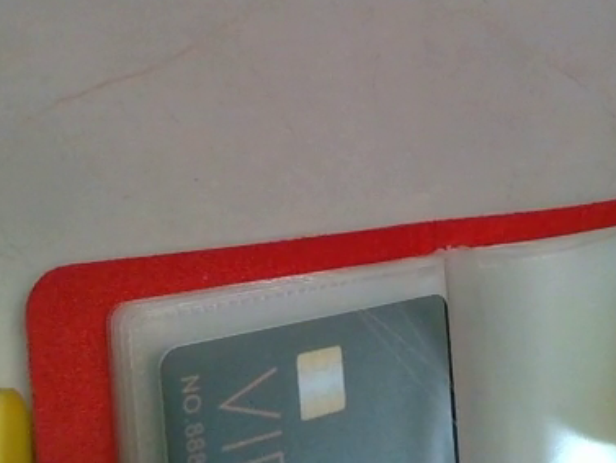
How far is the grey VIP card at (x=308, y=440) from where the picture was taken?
Somewhere near 11.2 centimetres.
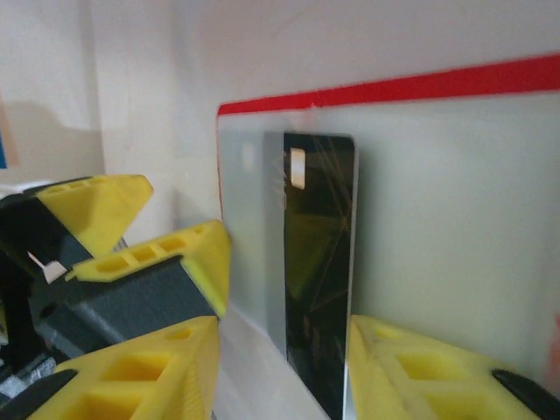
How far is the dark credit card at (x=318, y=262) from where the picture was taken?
Somewhere near 11.5 centimetres.
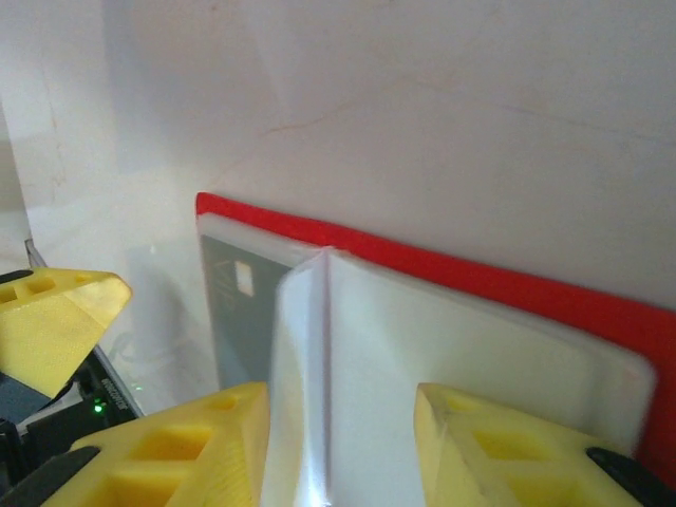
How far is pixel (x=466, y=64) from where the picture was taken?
Somewhere near 7.8 centimetres.
